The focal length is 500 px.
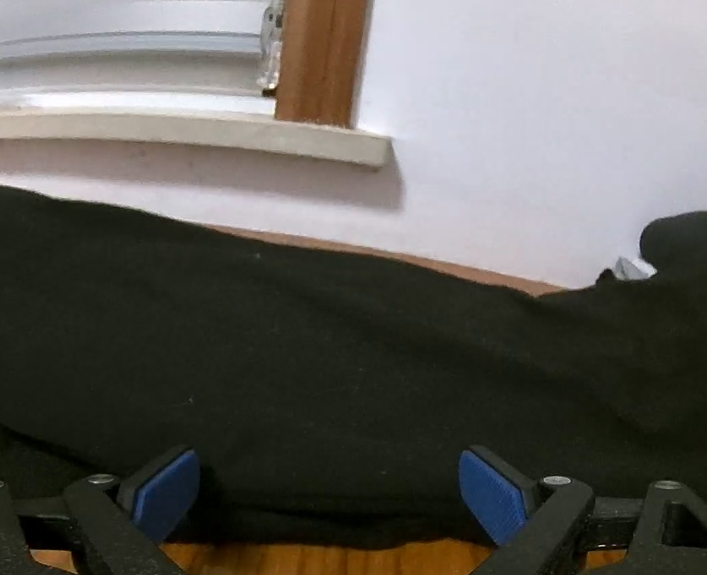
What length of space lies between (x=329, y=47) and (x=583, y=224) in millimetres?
312

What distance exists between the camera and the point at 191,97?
56.1cm

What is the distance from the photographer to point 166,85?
0.555 m

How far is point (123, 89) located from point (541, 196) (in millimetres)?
502

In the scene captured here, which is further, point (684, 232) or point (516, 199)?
point (516, 199)

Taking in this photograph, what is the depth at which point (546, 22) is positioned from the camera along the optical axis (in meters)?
0.433

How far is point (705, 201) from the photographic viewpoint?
48.2 cm

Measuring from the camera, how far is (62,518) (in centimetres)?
7.3

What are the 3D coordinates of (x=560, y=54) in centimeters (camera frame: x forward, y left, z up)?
(44.4, -20.7, 23.5)

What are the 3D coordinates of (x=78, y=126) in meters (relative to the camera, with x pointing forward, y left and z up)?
(0.447, 0.274, 0.169)

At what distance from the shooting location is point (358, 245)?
20.56 inches

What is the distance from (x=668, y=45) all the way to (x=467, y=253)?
33.0 cm

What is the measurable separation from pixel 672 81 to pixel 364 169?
354mm

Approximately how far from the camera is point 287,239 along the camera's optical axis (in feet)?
1.640

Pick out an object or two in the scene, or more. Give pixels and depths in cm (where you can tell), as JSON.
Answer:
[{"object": "long black cloth garment", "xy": [319, 341]}, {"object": "white painted wall", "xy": [556, 83], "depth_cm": 45.5}, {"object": "pale stone windowsill", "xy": [116, 134], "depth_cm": 45.1}]

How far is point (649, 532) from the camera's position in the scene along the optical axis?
6.5 cm

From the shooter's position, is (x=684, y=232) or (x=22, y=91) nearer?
(x=684, y=232)

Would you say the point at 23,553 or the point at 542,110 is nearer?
the point at 23,553
